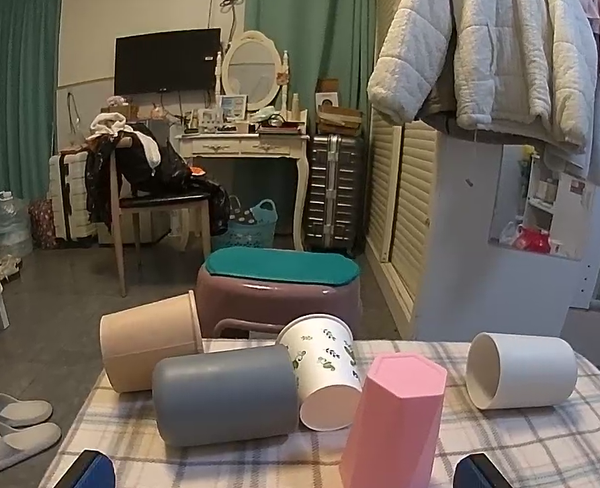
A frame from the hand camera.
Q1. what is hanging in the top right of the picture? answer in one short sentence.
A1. it's a light-coloured quilted jacket.

Q2. In terms of distance from the camera, does the teal cushion @ 283,267 exceed the white cup @ 523,372? True or false?
A2. true

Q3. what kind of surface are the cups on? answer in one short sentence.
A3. they're on a surface covered with a plaid cloth.

Q4. Distance of the leaf-patterned paper cup @ 325,368 from the lens?
A4. It's about 0.308 m away.

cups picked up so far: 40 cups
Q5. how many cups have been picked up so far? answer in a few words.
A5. 40 cups so far

Q6. Give the depth of pixel 487,481 relative to the camera.
A6. Close to 0.081 m.

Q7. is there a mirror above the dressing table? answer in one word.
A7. yes

